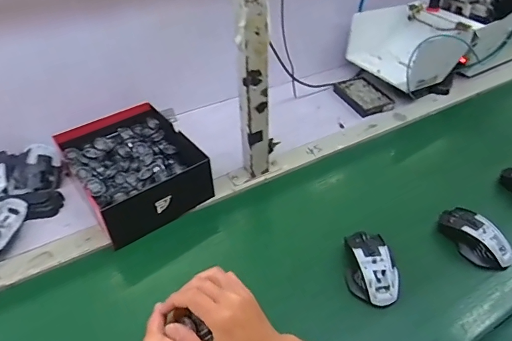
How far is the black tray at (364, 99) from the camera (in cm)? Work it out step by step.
Edge pixels: (333, 86), (394, 104)
Physical size ≈ 15.5 cm
Size in the image = √((394 − 333)² + (104 − 86)²) = 64 px
Focal length ≈ 400 px
Depth = focal length × physical size ÷ size in the image = 400 × 15.5 ÷ 64 = 96.9 cm
